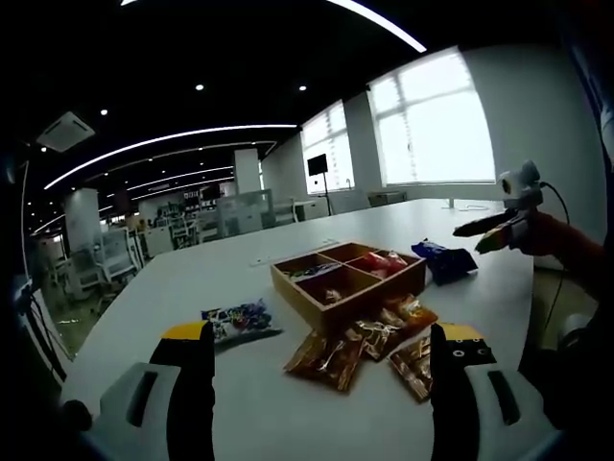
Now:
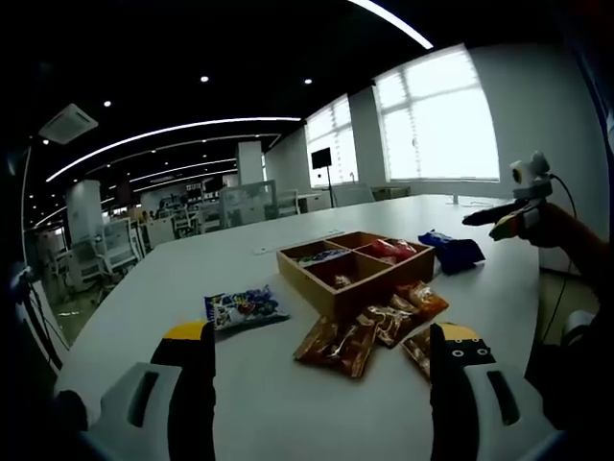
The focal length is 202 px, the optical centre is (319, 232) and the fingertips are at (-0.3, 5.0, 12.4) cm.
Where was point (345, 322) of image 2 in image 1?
[333, 337]
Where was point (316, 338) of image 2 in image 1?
[306, 352]
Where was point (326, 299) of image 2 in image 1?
[316, 314]
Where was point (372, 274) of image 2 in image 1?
[362, 289]
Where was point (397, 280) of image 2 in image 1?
[386, 294]
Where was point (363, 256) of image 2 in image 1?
[353, 270]
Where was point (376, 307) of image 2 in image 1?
[364, 322]
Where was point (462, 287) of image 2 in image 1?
[454, 297]
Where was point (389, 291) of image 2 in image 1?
[379, 305]
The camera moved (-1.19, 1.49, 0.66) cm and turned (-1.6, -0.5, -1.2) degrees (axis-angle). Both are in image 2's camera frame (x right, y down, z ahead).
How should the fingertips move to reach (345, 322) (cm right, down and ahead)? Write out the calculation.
In image 1: (333, 337)
Lens distortion: small
Corrected for the turn = (333, 337) rotated by (1.6, 0.5, 1.2) degrees = (332, 330)
Parallax in x = 332 − 345 = -13 px
Pixels from centre = 332 − 319 = 13 px
Depth = (focal length × move right − pixels from centre × move ahead) ÷ parallax = (202 × (-1.19) − 13 × 0.66) ÷ (-13) = (-240.38 − 8.58) ÷ (-13) = -248.96 ÷ (-13) = 19.2 cm
Right of the camera ≈ 2.6 cm
Down from the camera ≈ 9.3 cm
From the fingertips = (right, down, depth) − fingertips = (2.6, 9.3, 19.2) − (-0.3, 5.0, 12.4) = (2.9, 4.3, 6.8) cm
Would the fingertips close on that exact spot? no
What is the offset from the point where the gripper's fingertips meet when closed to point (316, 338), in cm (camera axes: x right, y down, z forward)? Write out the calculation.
In image 1: (306, 352)
Lens distortion: too large to triangulate
Depth ≈ 18.1 cm
Right of the camera ≈ -0.4 cm
Down from the camera ≈ 10.6 cm
From the fingertips = (right, down, depth) − fingertips = (-0.4, 10.6, 18.1) − (-0.3, 5.0, 12.4) = (-0.1, 5.6, 5.7) cm
Would the fingertips close on that exact spot? no
